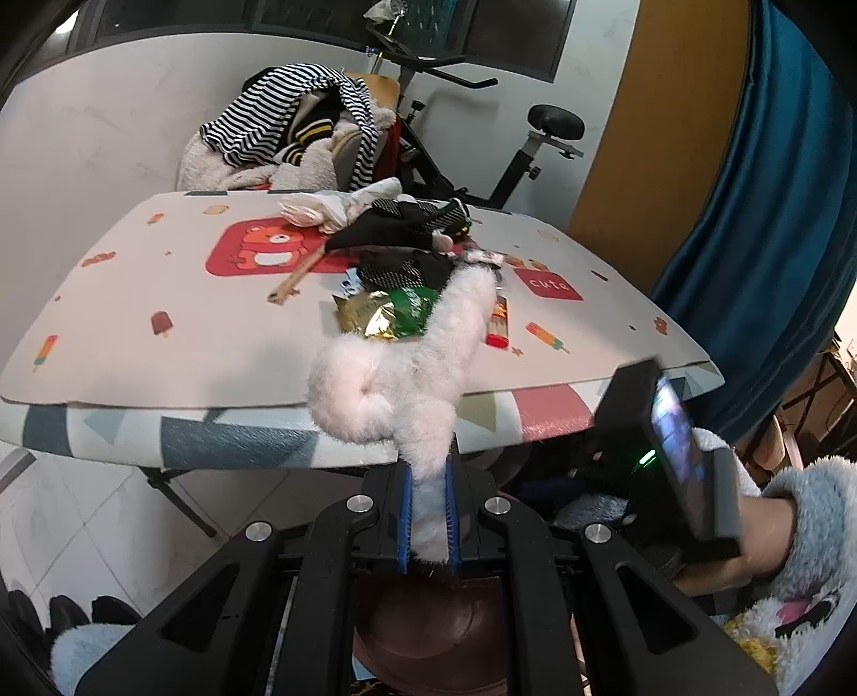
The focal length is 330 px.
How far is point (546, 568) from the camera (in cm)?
5.3
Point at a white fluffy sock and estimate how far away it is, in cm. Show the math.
Position in the image: (422, 369)
Edges: (309, 382), (455, 409)
Size in the image = sqrt((455 - 309)^2 + (409 - 382)^2) = 148 px
Physical size ≈ 5.1 cm
Distance from the camera = focal length * physical size / size in the image = 330 * 5.1 / 148 = 11.4 cm
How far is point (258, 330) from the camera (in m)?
0.26
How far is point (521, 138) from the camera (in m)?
1.13
